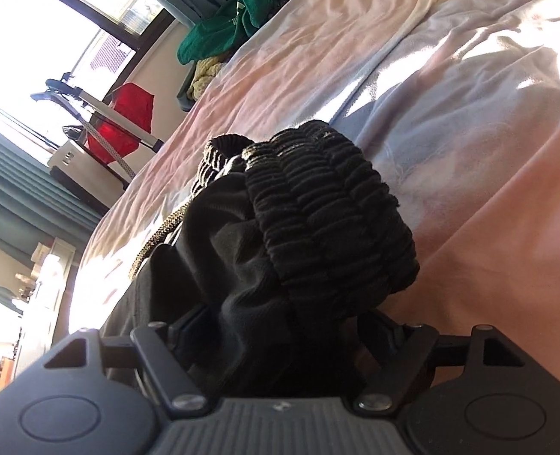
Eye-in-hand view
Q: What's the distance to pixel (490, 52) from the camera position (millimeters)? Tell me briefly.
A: Pixel (490, 52) appears at a camera distance of 177 mm.
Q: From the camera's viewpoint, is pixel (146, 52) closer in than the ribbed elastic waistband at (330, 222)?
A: No.
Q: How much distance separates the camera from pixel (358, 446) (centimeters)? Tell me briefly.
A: From the viewpoint of this photo, pixel (358, 446) is 4.5 cm away.
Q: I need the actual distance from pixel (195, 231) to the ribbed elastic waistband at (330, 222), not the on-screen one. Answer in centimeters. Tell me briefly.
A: Taking depth into account, pixel (195, 231) and the ribbed elastic waistband at (330, 222) are 4.9 cm apart.
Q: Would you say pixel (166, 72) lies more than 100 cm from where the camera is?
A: Yes.
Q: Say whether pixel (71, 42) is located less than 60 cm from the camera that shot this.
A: No.
